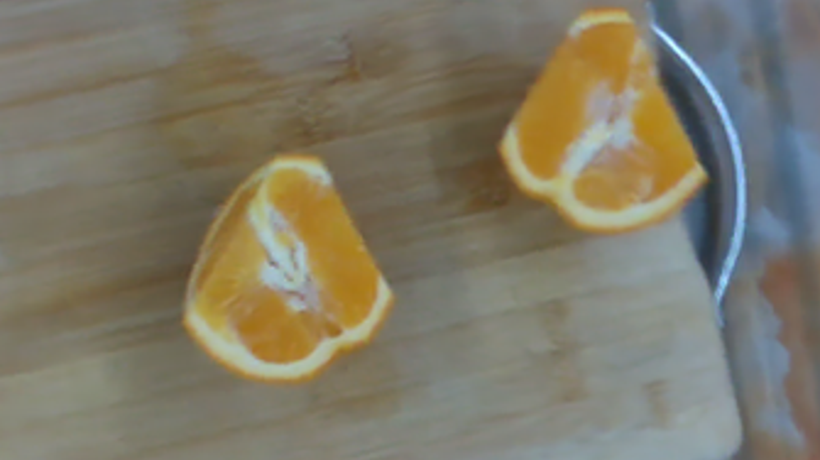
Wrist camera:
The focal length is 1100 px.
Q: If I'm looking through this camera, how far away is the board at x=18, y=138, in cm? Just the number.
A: 42
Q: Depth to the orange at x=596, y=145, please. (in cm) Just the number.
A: 40
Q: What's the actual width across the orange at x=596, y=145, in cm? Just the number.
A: 6
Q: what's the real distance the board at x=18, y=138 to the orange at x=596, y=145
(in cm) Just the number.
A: 22
